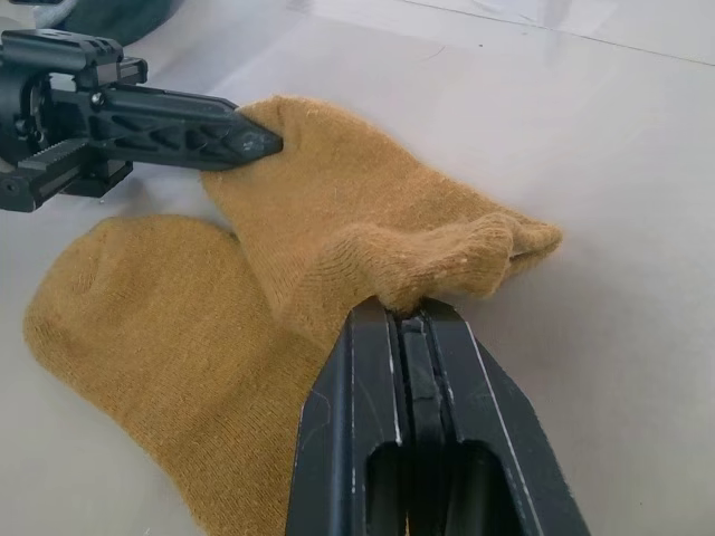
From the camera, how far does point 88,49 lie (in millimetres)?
159

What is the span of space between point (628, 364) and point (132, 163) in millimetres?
211

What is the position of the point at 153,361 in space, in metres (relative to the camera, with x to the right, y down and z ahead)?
(-0.064, 0.030, 0.142)

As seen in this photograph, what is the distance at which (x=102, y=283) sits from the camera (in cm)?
16.2

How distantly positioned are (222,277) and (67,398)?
0.066 metres

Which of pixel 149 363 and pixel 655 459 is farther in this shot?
pixel 149 363

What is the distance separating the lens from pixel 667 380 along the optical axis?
114 millimetres

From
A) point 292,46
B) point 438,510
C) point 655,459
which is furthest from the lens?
point 292,46

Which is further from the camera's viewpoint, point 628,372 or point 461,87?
point 461,87

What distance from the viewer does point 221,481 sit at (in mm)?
113

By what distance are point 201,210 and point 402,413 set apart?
0.510 ft

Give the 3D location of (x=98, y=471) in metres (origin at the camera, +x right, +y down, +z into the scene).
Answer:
(-0.076, 0.061, 0.131)

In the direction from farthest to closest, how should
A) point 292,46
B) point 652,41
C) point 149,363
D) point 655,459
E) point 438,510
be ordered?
point 292,46 > point 652,41 > point 149,363 > point 655,459 > point 438,510

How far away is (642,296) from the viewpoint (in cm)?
12.7

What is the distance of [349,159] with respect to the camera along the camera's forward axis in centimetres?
16.1

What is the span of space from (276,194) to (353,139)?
0.035 meters

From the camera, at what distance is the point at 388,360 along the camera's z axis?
0.067 m

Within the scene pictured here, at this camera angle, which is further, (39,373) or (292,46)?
(292,46)

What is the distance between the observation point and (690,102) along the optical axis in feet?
0.548

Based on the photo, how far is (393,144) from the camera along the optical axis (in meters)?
0.162

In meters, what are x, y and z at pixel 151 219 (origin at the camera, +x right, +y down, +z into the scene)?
(-0.082, -0.020, 0.180)

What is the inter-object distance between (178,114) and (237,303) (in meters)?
0.080

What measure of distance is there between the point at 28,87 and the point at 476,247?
0.555ft
